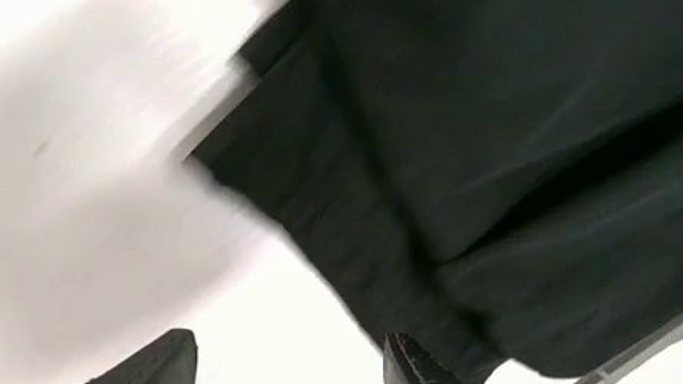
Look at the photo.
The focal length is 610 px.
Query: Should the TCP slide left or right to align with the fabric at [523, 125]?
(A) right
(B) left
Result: A
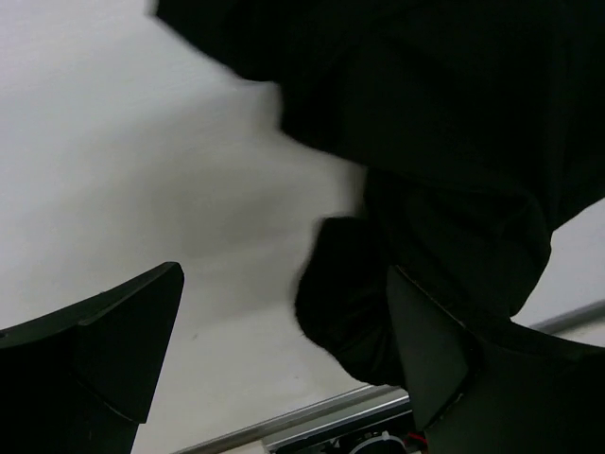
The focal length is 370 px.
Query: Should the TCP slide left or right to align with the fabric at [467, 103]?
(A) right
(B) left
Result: A
